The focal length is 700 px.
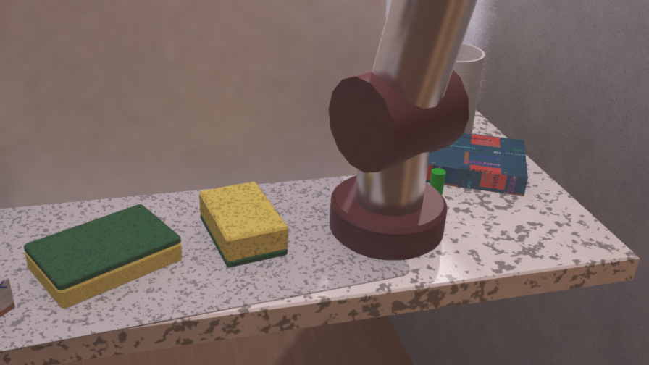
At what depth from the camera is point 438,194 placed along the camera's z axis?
66.3 centimetres

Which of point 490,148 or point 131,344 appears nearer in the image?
point 131,344

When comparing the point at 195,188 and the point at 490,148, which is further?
the point at 490,148

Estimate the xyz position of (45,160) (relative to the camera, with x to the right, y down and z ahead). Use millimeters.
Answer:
(-262, -21, 657)

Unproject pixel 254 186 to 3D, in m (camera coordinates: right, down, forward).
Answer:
(-0.067, 0.004, 0.668)

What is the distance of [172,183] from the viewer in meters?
0.705

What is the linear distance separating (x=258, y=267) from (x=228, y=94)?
17.6 centimetres

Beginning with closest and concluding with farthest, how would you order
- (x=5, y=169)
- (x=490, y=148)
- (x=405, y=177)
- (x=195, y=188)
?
(x=405, y=177)
(x=5, y=169)
(x=195, y=188)
(x=490, y=148)

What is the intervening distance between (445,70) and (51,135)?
0.363 meters

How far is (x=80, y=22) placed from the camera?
1.984ft

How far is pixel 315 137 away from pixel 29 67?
27.8 centimetres

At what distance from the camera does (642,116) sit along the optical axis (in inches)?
30.44

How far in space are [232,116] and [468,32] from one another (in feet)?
1.960

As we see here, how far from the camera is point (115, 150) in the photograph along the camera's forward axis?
26.42 inches

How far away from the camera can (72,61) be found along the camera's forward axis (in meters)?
0.619

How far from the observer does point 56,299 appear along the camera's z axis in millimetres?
550

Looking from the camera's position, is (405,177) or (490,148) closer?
(405,177)

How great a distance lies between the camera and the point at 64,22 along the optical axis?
0.601 meters

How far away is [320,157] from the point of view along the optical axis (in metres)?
0.737

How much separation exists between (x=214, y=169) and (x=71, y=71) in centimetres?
16.7

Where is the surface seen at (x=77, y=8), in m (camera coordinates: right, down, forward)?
(-0.211, -0.149, 0.598)

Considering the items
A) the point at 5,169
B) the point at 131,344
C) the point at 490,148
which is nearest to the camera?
the point at 131,344

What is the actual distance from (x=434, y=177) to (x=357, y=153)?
0.151 m
